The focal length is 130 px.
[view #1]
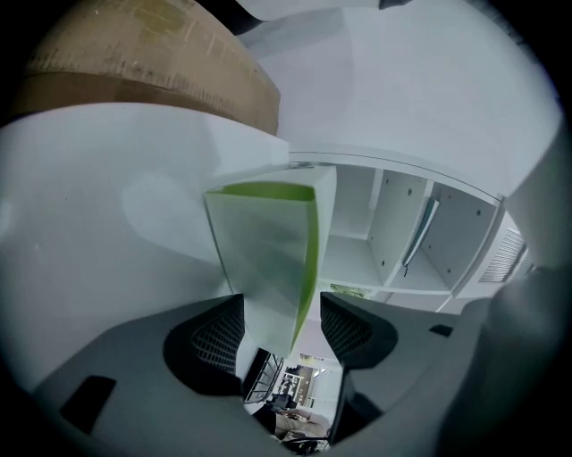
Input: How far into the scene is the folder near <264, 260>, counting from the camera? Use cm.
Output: 7.2
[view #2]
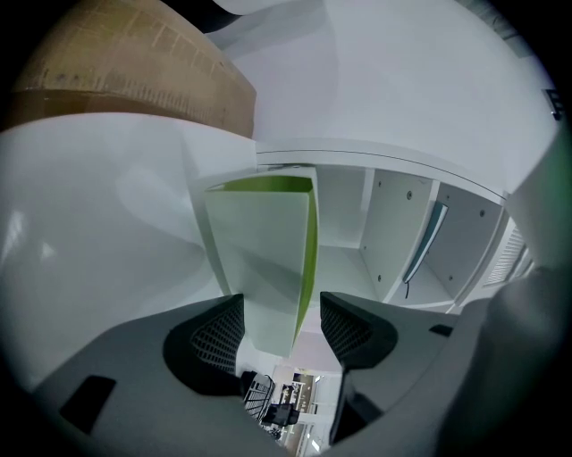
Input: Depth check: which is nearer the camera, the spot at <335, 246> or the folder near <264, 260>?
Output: folder near <264, 260>
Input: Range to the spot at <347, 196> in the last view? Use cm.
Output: 37.5
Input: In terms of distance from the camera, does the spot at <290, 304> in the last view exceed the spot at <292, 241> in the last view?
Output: yep
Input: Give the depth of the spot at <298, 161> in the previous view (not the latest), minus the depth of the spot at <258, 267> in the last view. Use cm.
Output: 14.4
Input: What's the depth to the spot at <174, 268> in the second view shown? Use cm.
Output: 7.5
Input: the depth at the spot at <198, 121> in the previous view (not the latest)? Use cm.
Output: 6.3
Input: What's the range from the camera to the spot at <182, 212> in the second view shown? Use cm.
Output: 8.0
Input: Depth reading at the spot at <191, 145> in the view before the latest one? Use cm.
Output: 6.4
